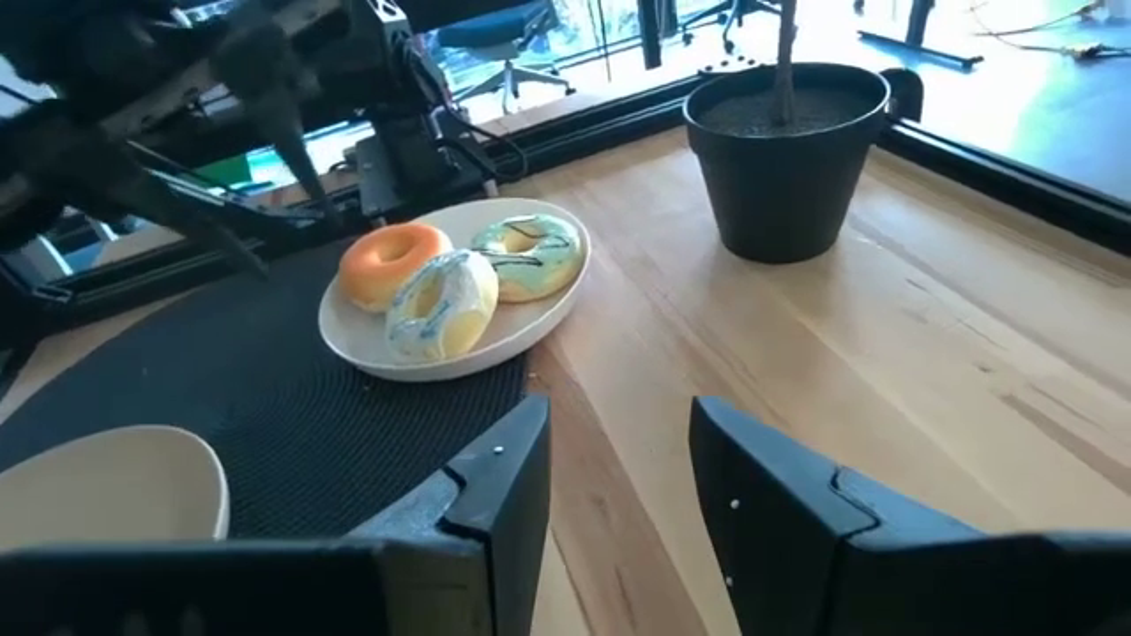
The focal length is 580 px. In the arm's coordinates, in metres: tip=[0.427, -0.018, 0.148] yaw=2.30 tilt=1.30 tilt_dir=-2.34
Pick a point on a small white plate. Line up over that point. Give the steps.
Small white plate: pixel (391, 366)
Going straight down, the gripper lands: below the picture
Error right in the picture: about -0.149 m
Error up in the picture: about 0.179 m
Picture right, in the arm's axes = (cos(yaw), sin(yaw)) = (cos(2.30), sin(2.30)) = (-0.666, 0.746)
Picture up, in the arm's axes = (-sin(yaw), cos(yaw)) = (-0.746, -0.666)
Move = error right * picture right + error up * picture up = -0.149 * (-0.666, 0.746) + 0.179 * (-0.746, -0.666) = (-0.034, -0.230) m
New position = tip + move = (0.427, -0.018) + (-0.034, -0.230) = (0.393, -0.248) m
Distance to move = sqrt((-0.034)^2 + (-0.230)^2) = 0.232 m
Lined up already (within 0.02 m)? 0.232 >= 0.02, so no
